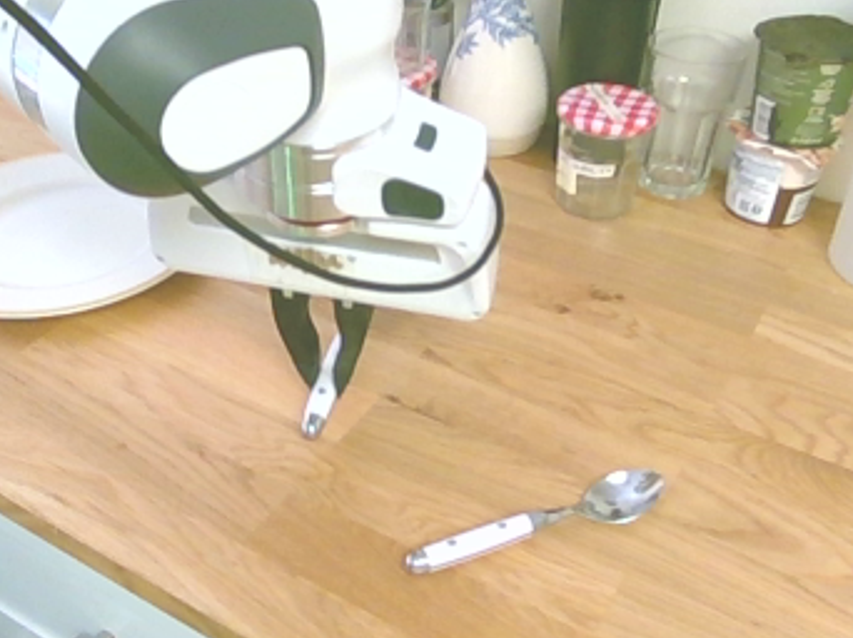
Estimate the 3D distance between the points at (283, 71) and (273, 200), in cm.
10.9
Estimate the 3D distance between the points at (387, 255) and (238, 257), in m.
0.089
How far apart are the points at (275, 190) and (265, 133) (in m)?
0.083
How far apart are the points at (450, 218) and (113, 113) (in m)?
0.179
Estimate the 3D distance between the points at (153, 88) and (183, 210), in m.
0.187
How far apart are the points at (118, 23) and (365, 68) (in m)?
0.125
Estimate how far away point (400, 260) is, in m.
0.525
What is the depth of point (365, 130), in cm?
46.0
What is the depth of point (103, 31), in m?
0.350
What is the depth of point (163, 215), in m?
0.544
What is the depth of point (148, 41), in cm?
35.0
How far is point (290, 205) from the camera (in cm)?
48.2
